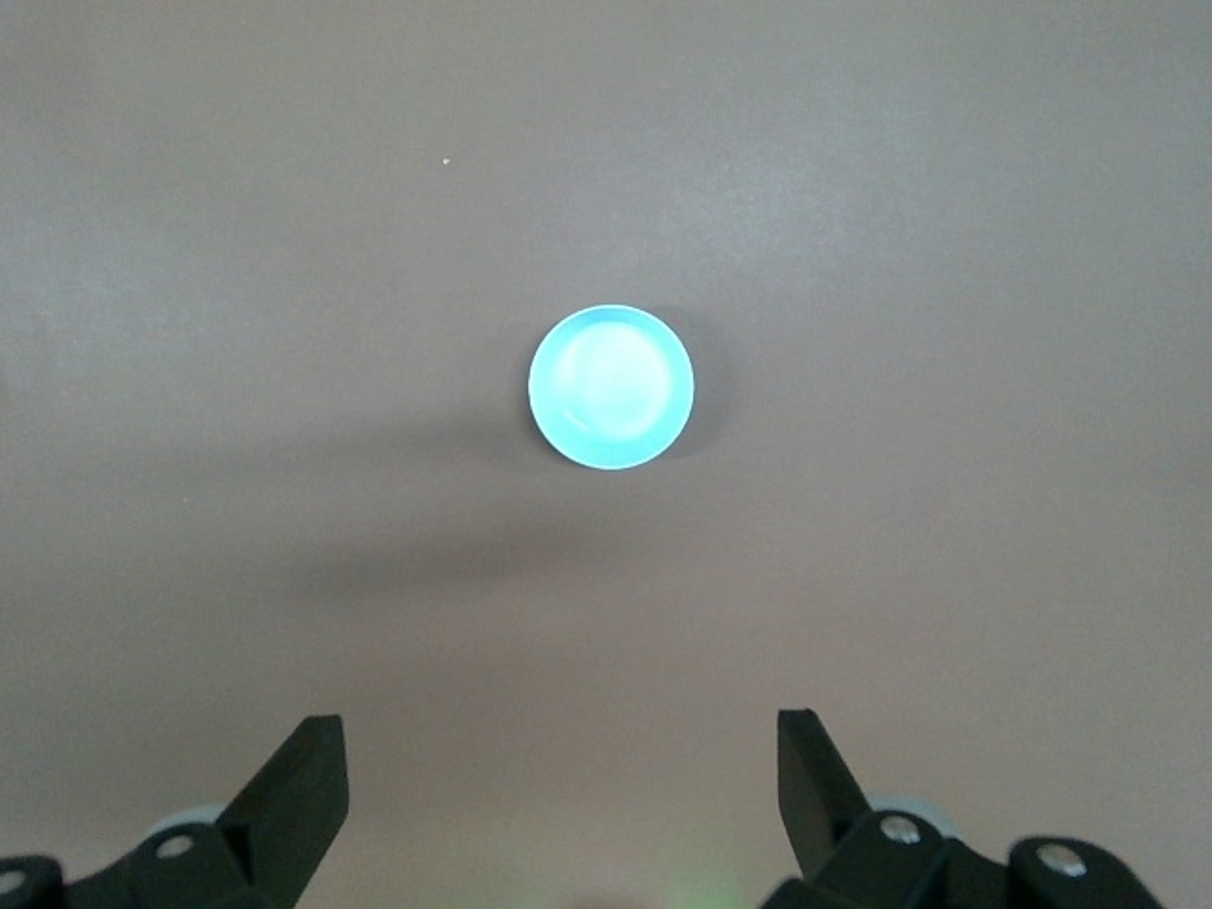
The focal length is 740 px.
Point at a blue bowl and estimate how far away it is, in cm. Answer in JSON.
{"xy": [612, 377], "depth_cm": 57.4}
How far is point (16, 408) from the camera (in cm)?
59.4
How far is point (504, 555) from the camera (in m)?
0.61
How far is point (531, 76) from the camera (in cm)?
53.5
